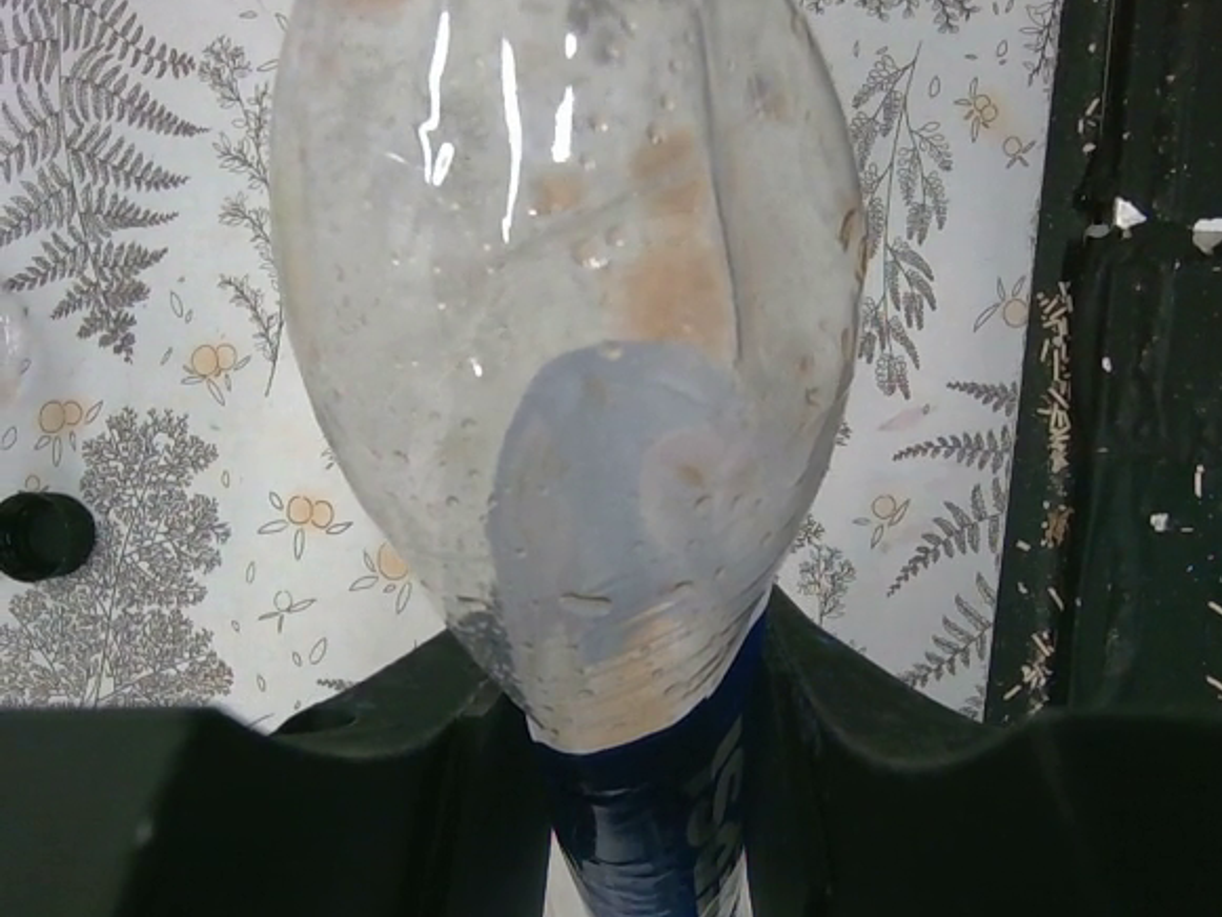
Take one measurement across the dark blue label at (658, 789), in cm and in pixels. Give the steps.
Real size ≈ 2.4 cm
Edges: (547, 781), (740, 795)
Size in pixels = √((740 - 547)² + (795 - 781)²) = 194 px
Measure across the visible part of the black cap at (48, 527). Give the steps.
Real size ≈ 2.9 cm
Edges: (48, 493), (48, 577)
Size in pixels = 577 - 493 = 84 px
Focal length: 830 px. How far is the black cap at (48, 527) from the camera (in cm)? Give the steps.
Distance = focal length · real size / size in pixels = 830 · 2.9 / 84 = 28.7 cm
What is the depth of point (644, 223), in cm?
6.3
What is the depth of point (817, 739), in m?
0.07
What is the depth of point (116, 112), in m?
0.28
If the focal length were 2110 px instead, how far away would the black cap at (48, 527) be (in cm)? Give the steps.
Distance = focal length · real size / size in pixels = 2110 · 2.9 / 84 = 72.8 cm
